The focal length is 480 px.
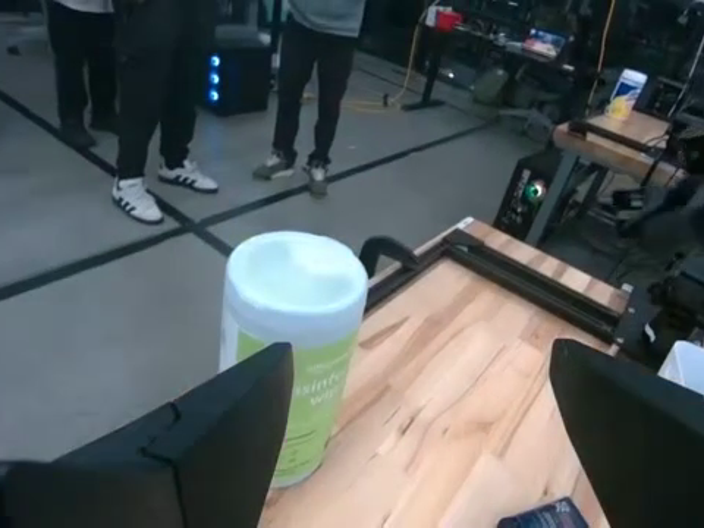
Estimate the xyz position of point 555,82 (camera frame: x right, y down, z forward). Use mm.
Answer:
(1817, -1619, 4121)

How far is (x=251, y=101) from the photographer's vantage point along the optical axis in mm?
3426

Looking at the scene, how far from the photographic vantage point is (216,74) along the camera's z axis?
3.184 meters

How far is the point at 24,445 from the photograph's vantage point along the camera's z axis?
1.245 metres

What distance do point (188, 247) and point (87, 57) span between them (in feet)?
3.967

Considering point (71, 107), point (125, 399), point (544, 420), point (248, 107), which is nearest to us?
point (544, 420)

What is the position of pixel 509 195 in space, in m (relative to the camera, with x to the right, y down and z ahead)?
(0.909, -0.392, 2.678)

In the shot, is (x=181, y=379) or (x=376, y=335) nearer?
(x=376, y=335)

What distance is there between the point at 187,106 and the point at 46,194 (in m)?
0.735

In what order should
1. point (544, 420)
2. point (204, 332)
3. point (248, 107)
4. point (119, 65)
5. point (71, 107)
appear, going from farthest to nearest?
point (248, 107) → point (71, 107) → point (119, 65) → point (204, 332) → point (544, 420)

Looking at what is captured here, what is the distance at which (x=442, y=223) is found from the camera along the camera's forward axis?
2647mm

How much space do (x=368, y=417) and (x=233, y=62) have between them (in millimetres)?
3165

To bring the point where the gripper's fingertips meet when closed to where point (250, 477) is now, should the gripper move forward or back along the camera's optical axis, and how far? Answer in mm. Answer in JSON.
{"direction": "back", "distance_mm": 27}

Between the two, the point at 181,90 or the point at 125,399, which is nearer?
the point at 125,399

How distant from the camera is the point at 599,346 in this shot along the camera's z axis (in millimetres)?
701

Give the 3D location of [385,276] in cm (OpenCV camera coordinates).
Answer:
(5.3, 2.0, 74.4)

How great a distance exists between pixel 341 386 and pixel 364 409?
0.154 m

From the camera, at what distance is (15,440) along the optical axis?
124.9 centimetres

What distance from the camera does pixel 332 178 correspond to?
9.488 ft

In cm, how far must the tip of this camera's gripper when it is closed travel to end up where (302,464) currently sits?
36.4

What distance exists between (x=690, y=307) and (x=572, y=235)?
92.29 inches

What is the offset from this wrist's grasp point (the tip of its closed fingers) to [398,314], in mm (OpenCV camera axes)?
(50, 53, 578)

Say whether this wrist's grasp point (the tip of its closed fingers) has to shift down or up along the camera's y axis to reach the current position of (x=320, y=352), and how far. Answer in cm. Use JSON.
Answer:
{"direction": "down", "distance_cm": 4.4}

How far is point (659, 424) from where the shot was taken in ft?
0.224

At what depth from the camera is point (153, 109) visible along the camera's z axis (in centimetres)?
204.9

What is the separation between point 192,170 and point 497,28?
309.7 cm

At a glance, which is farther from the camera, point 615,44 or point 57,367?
point 615,44
